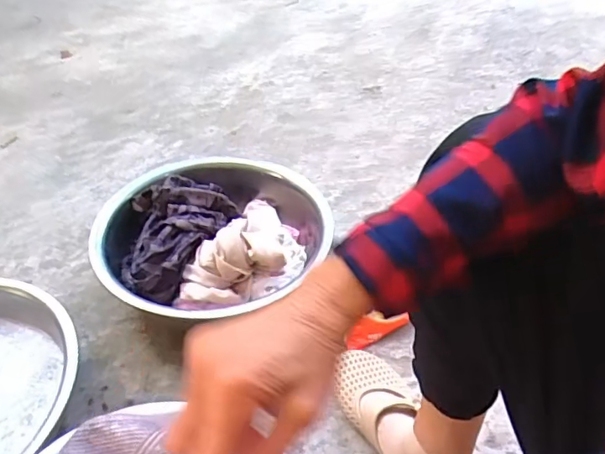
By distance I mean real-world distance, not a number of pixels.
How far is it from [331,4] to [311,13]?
0.595 feet

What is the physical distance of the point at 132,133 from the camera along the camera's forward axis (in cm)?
130.8

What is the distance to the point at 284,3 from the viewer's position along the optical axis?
218.1cm

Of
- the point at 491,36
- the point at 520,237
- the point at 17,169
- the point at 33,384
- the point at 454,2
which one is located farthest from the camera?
the point at 454,2

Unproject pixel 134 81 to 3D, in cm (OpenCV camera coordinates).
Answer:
(-46.4, -40.1, 142.9)

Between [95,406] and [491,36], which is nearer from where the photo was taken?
[95,406]

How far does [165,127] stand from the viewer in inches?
53.57

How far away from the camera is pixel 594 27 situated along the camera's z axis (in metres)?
2.14

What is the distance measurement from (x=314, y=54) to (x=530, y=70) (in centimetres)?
69.3

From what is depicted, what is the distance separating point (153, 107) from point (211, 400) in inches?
48.96

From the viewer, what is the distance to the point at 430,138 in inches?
50.69

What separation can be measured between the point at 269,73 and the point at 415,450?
129.2 cm

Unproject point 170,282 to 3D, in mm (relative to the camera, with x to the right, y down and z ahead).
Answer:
(-198, 83, 776)

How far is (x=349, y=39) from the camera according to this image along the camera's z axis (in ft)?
6.03

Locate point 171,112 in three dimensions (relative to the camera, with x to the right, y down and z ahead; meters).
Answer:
(-0.352, -0.306, 1.389)

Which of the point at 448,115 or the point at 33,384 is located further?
the point at 448,115

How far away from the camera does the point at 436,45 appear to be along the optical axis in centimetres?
176.3

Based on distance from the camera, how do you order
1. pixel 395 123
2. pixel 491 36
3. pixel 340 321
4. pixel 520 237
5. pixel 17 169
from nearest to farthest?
pixel 340 321
pixel 520 237
pixel 17 169
pixel 395 123
pixel 491 36

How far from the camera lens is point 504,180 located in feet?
1.01

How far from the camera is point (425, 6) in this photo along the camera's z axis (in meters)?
2.12

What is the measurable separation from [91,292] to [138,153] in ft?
1.53

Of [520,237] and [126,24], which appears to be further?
[126,24]

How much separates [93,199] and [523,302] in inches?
36.14
